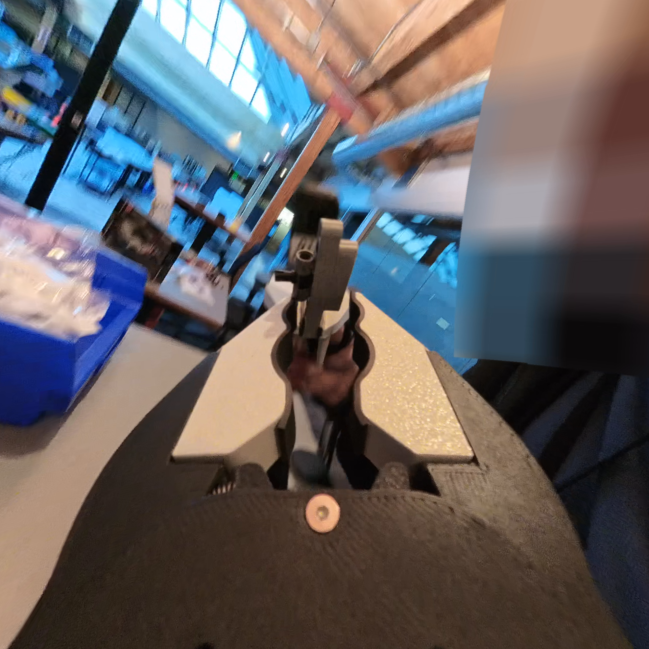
Range to the surface at (422, 147) (centimeters)? Digits only.
=> 371
The surface at (230, 233) further away than the surface at (559, 448)? Reply YES or NO.
=> YES
Need the farther of the surface at (29, 598) and the surface at (376, 229) from the camera.
=> surface at (376, 229)
